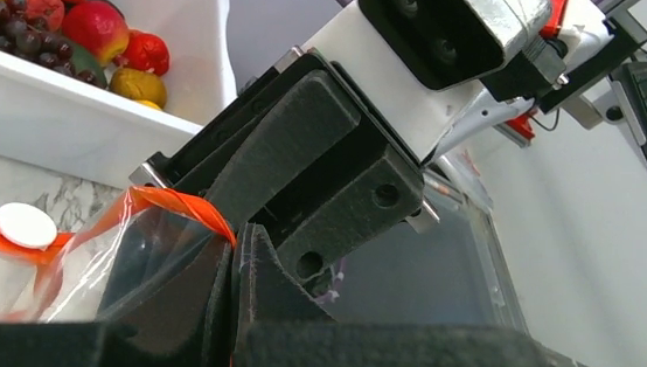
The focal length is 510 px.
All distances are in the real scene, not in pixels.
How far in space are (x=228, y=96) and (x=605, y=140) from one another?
272.3 centimetres

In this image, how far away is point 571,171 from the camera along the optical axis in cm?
280.0

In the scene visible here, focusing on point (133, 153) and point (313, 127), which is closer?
point (313, 127)

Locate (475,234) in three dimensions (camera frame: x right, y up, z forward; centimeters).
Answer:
(28.6, -9.6, 100.7)

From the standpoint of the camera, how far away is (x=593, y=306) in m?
2.475

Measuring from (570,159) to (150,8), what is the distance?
2680 millimetres

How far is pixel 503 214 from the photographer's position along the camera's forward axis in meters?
2.973

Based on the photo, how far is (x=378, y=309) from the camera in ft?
2.267

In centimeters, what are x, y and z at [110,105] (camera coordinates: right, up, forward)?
(-16.7, 6.1, 37.7)

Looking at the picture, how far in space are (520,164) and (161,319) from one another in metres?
3.163

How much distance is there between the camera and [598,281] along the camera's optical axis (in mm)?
2507

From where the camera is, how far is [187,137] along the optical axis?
42.3 centimetres

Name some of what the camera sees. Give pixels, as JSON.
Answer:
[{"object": "red-orange zipper", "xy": [172, 202]}]

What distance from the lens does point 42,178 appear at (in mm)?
462

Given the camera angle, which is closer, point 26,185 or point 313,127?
point 313,127

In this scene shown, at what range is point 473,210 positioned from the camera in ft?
3.485

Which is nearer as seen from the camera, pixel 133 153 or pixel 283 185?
pixel 283 185
